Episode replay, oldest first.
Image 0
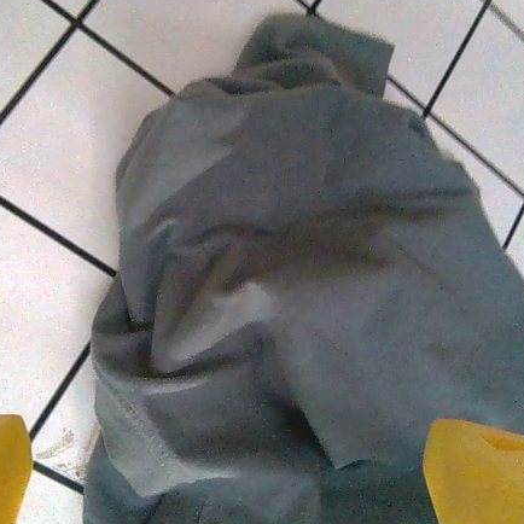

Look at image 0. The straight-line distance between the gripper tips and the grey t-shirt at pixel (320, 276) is 13cm.
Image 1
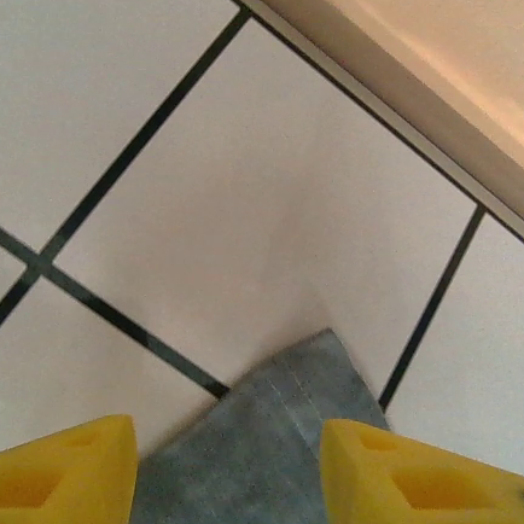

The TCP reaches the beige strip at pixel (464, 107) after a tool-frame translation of 7cm right, 5cm up and 9cm forward.
